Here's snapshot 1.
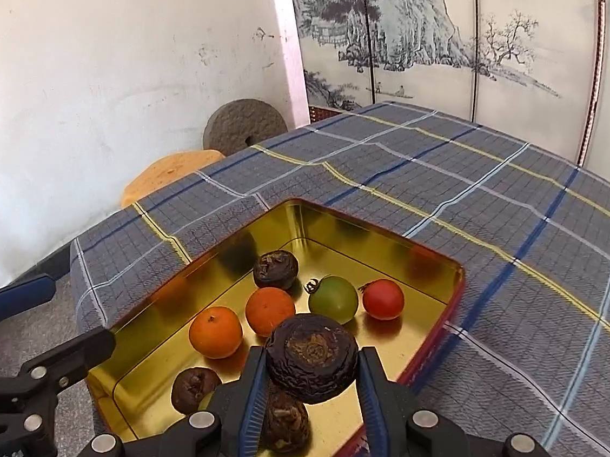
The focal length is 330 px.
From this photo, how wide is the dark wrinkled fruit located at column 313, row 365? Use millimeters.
33
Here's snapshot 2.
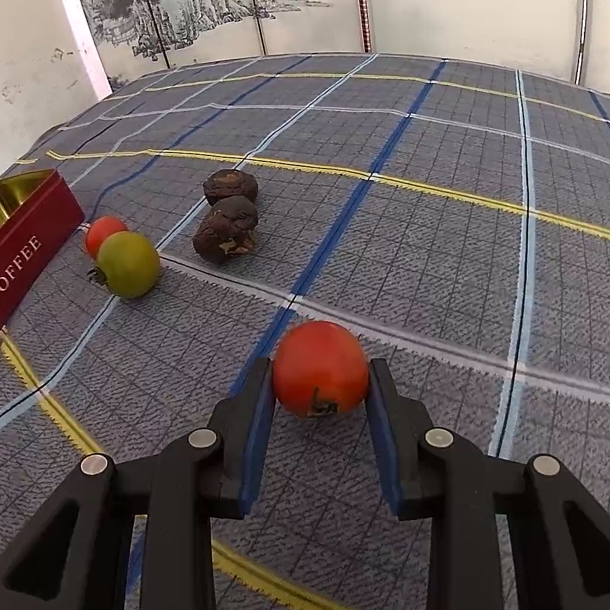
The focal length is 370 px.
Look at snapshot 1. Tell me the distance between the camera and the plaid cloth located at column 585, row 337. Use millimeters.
205
